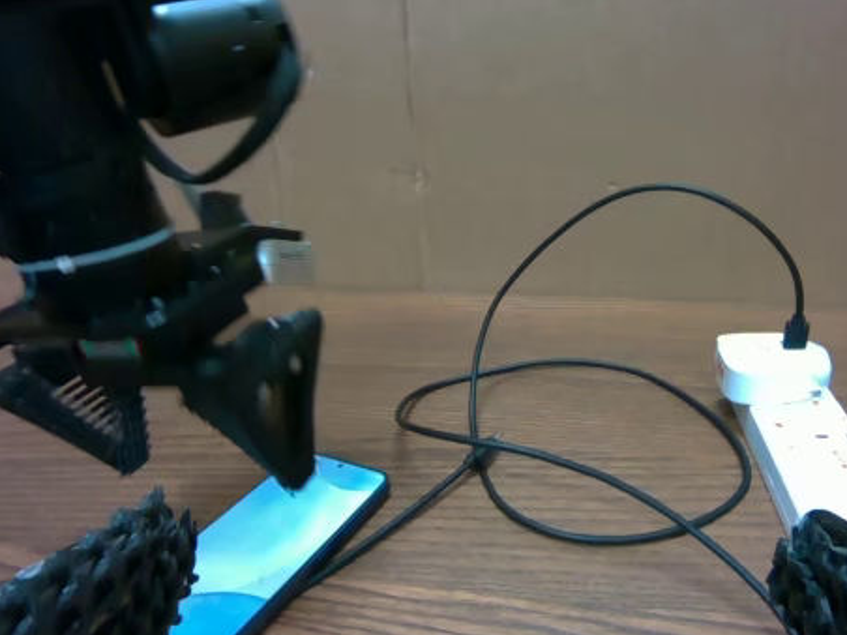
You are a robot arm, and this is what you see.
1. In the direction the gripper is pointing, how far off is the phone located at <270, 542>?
0.170 m forward.
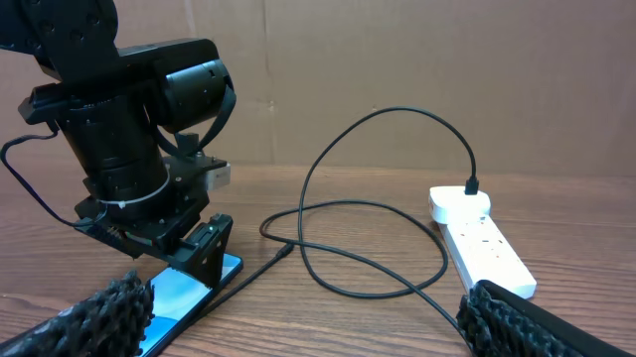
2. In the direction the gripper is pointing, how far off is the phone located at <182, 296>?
0.171 m forward.
